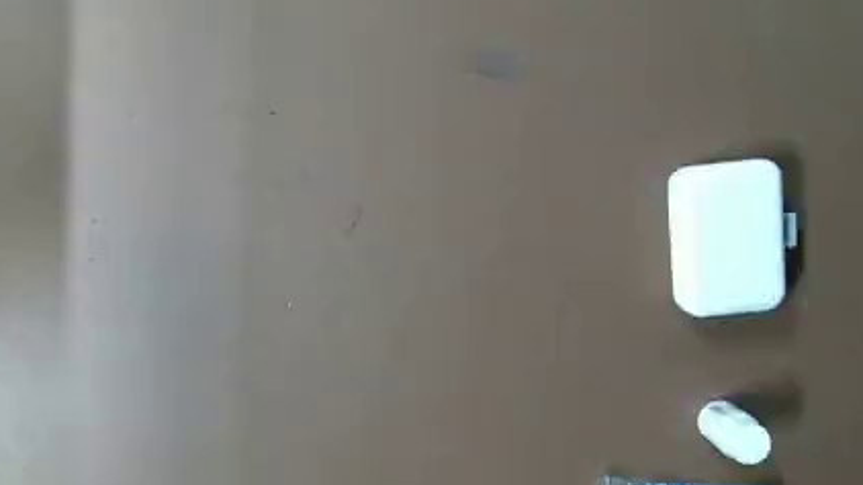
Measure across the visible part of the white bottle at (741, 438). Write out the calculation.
Real size: about 5.9 cm
Edges: (703, 407), (765, 457)
Apparent size = sqrt((765 - 703)^2 + (457 - 407)^2) = 80 px
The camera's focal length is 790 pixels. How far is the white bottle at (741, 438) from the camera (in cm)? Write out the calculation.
Depth = focal length * real size / apparent size = 790 * 5.9 / 80 = 58.3 cm
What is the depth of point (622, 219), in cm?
58.5
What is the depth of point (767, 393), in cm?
60.6
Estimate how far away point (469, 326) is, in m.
0.597
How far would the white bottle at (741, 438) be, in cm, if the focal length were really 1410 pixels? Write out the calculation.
Depth = focal length * real size / apparent size = 1410 * 5.9 / 80 = 104.0 cm
